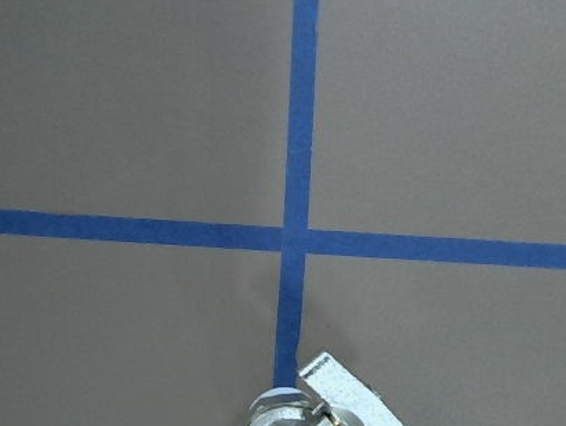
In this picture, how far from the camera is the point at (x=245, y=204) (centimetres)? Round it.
26 cm, roughly.

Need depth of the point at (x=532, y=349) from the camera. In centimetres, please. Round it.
About 26 cm.

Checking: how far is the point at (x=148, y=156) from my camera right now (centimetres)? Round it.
About 26 cm.

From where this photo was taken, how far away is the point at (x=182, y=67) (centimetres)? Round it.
The point at (x=182, y=67) sits about 26 cm away.

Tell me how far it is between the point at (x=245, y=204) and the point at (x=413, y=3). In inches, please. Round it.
I'd say 4 in.

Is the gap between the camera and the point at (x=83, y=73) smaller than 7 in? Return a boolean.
False

